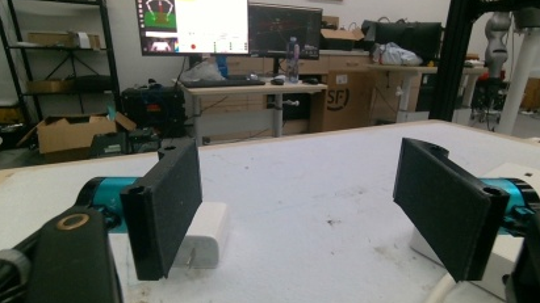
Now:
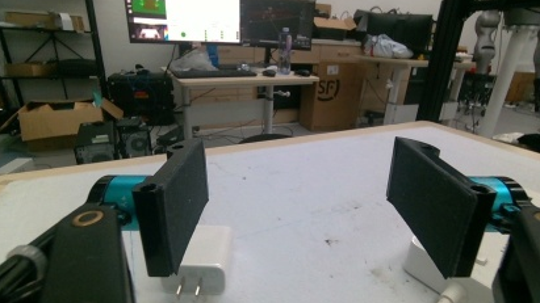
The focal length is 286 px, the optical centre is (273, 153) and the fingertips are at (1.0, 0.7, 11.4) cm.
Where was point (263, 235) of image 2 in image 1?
[263, 216]
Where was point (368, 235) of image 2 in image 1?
[373, 217]
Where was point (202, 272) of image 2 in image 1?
[195, 243]
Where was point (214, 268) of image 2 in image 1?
[207, 238]
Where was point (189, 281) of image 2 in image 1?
[181, 253]
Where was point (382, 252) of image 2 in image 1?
[388, 232]
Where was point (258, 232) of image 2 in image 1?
[257, 214]
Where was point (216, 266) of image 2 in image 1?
[209, 236]
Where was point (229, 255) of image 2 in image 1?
[225, 230]
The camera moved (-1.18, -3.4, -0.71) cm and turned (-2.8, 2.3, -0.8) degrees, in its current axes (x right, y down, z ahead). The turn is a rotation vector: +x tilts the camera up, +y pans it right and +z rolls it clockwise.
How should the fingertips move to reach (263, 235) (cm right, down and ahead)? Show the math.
Same point in image 1: (263, 216)
Lens distortion: small
Without the rotation = (263, 216) rotated by (2.8, -2.3, 0.8) degrees = (251, 201)
Parallax in y = 201 - 235 = -34 px
Pixels from centre = 201 - 153 = 48 px
Depth = (focal length × move down - pixels from centre × move ahead) / parallax = (286 × (-3.4) - 48 × (-0.71)) / (-34) = (-972.4 - (-34.08)) / (-34) = -938.32 / (-34) = 27.6 cm
Right of the camera = (x - centre x) × depth / focal length = (263 - 273) × 27.6 / 286 = -1.0 cm
Down from the camera = (y - centre y) × depth / focal length = (235 - 153) × 27.6 / 286 = 7.9 cm
Offset = (right, down, depth) - fingertips = (-1.0, 7.9, 27.6) - (1.0, 0.7, 11.4) = (-2.0, 7.2, 16.2) cm
Would closing now pinch that exact spot? no
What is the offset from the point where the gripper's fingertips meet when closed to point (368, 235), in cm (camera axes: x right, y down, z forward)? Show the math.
Same point in image 1: (373, 217)
Lens distortion: small
Without the rotation = (373, 217) rotated by (2.8, -2.3, 0.8) degrees = (359, 203)
Parallax in y = 203 - 235 = -32 px
Pixels from centre = 203 - 153 = 50 px
Depth = (focal length × move down - pixels from centre × move ahead) / parallax = (286 × (-3.4) - 50 × (-0.71)) / (-32) = (-972.4 - (-35.5)) / (-32) = -936.9 / (-32) = 29.3 cm
Right of the camera = (x - centre x) × depth / focal length = (368 - 273) × 29.3 / 286 = 9.7 cm
Down from the camera = (y - centre y) × depth / focal length = (235 - 153) × 29.3 / 286 = 8.4 cm
Offset = (right, down, depth) - fingertips = (9.7, 8.4, 29.3) - (1.0, 0.7, 11.4) = (8.7, 7.7, 17.9) cm
Would closing now pinch that exact spot? no
